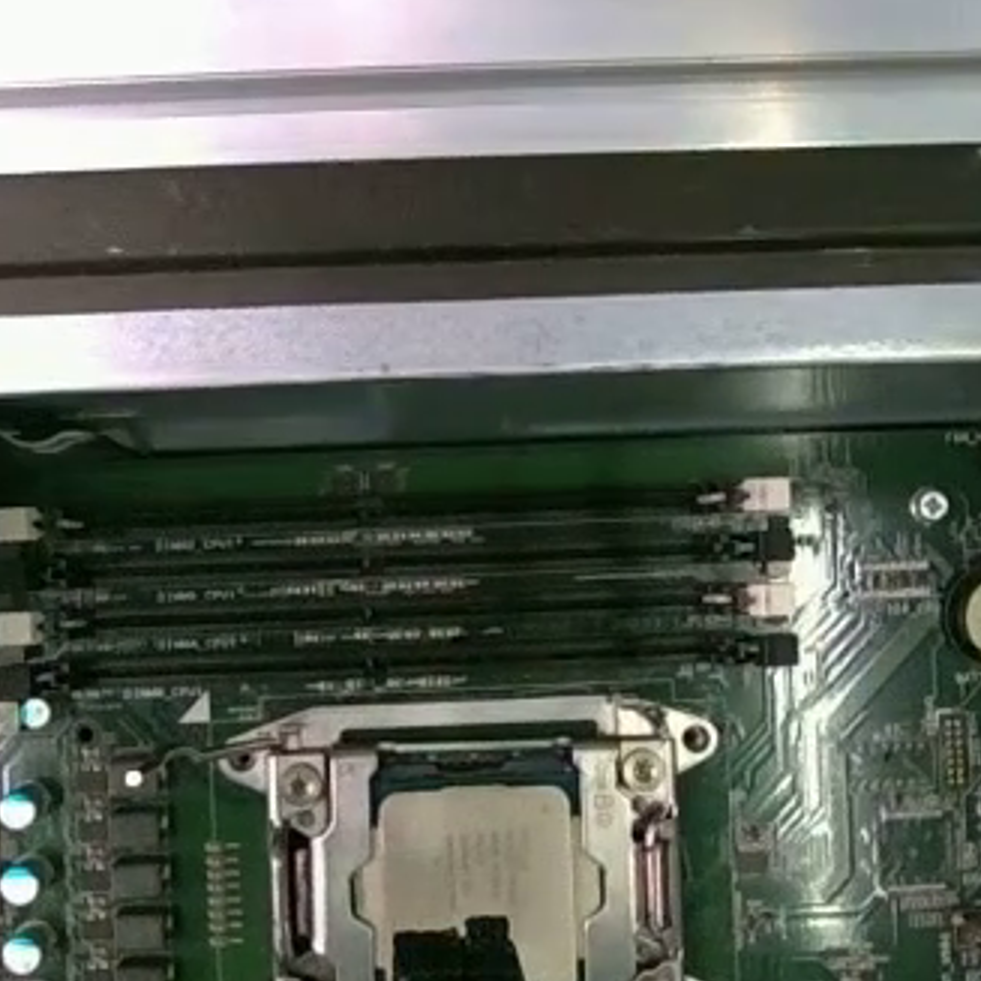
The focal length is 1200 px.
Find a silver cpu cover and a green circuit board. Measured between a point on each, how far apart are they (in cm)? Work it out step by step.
Silver cpu cover: at (523, 808), depth ≈ 23.8 cm
Green circuit board: at (904, 790), depth ≈ 24.8 cm
Difference in the image plane ≈ 8.1 cm
Depth difference = 24.8 − 23.8 = 1.0 cm
Distance = √(difference in the image plane² + depth difference²) = √(8.1² + 1.0²) = 8.2 cm
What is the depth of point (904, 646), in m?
0.249
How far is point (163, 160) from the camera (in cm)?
28.0
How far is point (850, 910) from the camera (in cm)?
24.7
